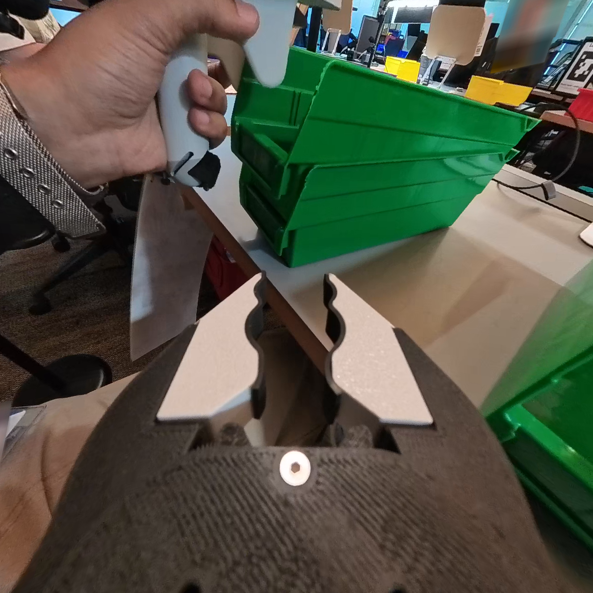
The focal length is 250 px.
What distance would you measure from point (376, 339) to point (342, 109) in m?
0.134

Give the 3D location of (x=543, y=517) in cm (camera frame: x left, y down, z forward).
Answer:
(-13.7, 12.2, 13.8)

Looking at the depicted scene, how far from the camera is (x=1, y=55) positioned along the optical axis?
41.8 centimetres

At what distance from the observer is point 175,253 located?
2.188 ft

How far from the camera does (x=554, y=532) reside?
13.3 centimetres

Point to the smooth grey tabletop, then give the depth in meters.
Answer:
(449, 288), 0.263 meters

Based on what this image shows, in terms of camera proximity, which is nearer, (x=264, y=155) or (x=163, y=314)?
(x=264, y=155)

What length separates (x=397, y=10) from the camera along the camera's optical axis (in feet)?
5.130

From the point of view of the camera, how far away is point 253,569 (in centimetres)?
3.8

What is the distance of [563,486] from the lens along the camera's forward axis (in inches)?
4.43

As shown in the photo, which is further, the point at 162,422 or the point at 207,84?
the point at 207,84

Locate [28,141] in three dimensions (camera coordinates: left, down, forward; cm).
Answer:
(13.1, -7.6, 12.2)

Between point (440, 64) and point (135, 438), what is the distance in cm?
244.2

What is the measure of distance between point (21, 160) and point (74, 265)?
1.129 metres

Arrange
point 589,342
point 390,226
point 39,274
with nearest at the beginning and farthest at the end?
point 589,342 → point 390,226 → point 39,274

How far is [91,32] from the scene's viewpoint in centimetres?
12.2

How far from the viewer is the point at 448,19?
1449mm

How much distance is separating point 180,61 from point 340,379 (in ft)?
0.694
